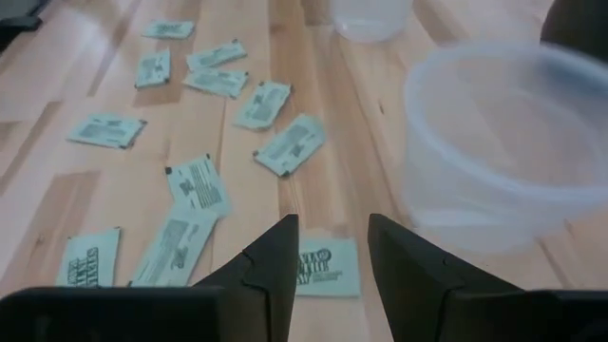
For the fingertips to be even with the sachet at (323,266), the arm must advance 5.9 cm.
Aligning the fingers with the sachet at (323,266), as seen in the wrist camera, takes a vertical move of 6.2 cm down.
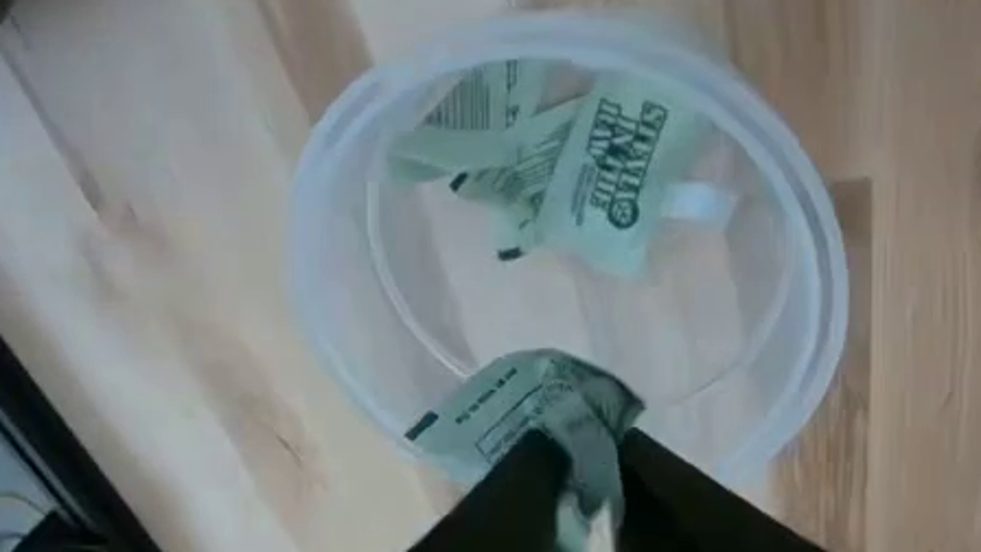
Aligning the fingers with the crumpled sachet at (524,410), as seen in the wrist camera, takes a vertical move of 0.7 cm up.
